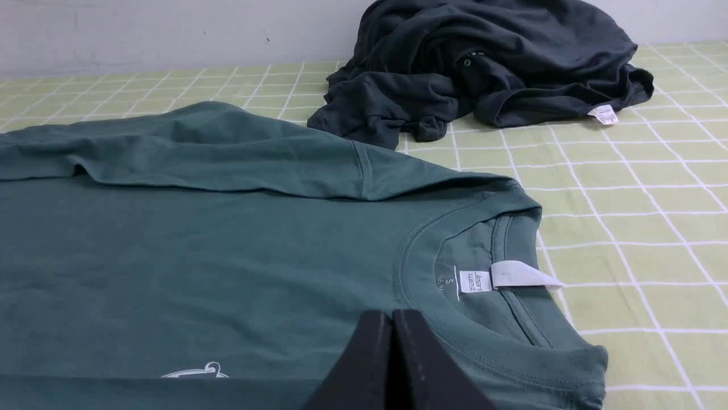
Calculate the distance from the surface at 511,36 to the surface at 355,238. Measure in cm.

about 26.1 centimetres

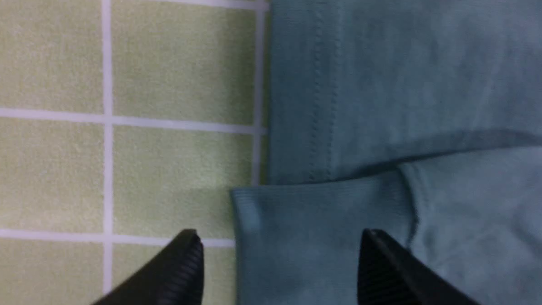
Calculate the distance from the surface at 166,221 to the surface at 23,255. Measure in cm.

about 4.7 centimetres

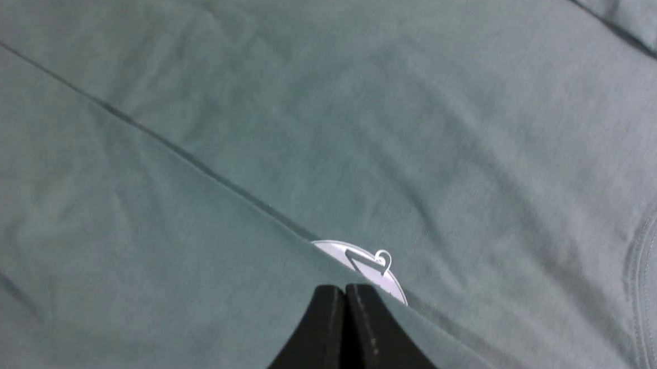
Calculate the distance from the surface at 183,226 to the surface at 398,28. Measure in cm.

about 15.8 centimetres

